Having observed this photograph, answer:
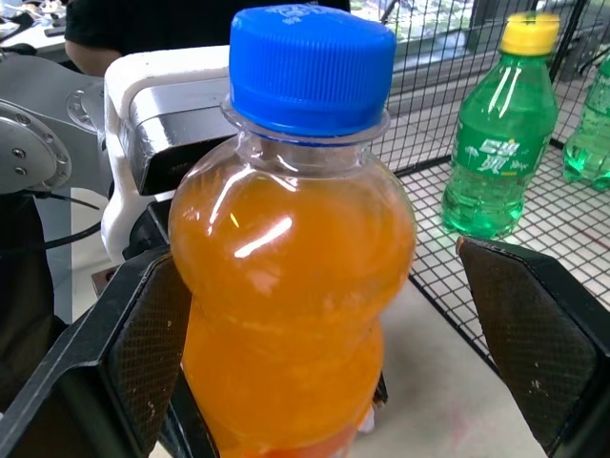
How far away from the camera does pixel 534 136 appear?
249 mm

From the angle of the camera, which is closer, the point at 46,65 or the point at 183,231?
the point at 183,231

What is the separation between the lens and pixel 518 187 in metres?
0.28

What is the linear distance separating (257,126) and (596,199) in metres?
0.39

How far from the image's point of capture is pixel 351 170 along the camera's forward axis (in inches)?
2.84

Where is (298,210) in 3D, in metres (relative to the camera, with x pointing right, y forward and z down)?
(0.000, 0.071, -0.003)

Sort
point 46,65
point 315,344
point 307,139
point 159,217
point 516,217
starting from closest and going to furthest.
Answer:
point 307,139, point 315,344, point 159,217, point 46,65, point 516,217

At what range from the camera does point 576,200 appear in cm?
34.3

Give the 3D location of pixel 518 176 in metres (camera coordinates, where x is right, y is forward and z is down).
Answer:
(0.158, 0.269, -0.038)

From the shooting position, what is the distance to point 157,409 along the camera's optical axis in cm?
7.1

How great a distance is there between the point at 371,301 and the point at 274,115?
0.04m

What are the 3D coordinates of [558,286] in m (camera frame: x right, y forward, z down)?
(0.047, 0.068, 0.011)

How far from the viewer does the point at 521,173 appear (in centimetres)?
26.6

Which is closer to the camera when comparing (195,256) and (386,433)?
(195,256)

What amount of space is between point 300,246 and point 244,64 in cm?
3.4

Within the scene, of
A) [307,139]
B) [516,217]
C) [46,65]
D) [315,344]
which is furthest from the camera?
[516,217]

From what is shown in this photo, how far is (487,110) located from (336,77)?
0.23m

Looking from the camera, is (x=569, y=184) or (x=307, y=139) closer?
(x=307, y=139)

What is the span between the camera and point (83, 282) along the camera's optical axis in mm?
296

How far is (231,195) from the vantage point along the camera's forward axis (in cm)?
7.4

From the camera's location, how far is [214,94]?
0.10 meters

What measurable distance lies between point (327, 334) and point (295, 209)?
0.097ft
